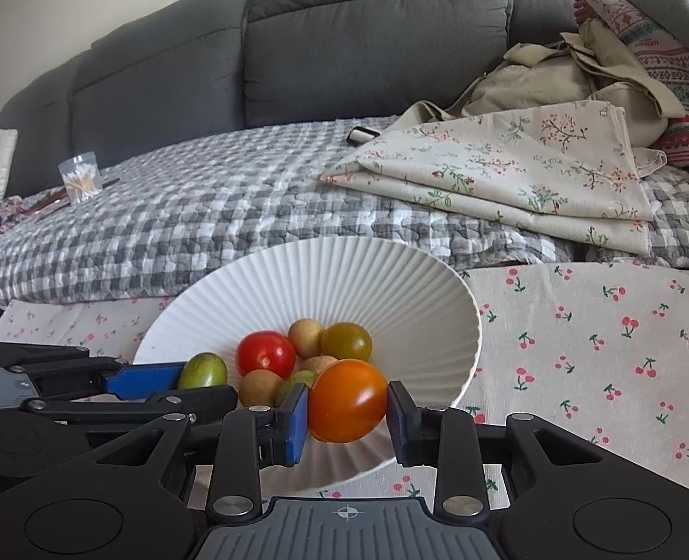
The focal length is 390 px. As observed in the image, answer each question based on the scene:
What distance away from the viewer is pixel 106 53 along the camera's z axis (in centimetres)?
84.9

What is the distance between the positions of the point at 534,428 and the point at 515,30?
0.826 metres

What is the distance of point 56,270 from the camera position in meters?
0.395

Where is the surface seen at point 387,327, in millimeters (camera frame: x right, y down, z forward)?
(28, 31, 253)

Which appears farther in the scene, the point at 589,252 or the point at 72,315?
the point at 72,315

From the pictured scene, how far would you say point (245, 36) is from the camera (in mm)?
774

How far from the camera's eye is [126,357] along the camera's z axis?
0.292 metres

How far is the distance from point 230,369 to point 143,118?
2.802 ft

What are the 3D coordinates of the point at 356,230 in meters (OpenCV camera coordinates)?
(0.010, -0.042, 0.328)

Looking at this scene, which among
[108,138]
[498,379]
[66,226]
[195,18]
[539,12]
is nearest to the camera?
[498,379]

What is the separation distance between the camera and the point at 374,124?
2.158 ft

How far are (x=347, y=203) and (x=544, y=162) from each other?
0.711 feet

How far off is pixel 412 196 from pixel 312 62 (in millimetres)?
544

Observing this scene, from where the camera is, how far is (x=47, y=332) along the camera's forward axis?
355 mm

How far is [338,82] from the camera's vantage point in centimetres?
70.4

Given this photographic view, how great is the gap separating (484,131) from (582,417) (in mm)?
365

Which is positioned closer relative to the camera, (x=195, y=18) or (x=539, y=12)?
(x=539, y=12)

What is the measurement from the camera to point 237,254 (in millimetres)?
345

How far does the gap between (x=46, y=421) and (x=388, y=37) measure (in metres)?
0.783

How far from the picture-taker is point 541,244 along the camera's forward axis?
28.4 cm

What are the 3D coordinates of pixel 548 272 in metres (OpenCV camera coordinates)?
(0.149, -0.007, 0.260)

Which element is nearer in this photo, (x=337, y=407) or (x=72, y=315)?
(x=337, y=407)

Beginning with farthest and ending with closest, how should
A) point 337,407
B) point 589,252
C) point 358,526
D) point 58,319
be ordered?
1. point 58,319
2. point 589,252
3. point 337,407
4. point 358,526
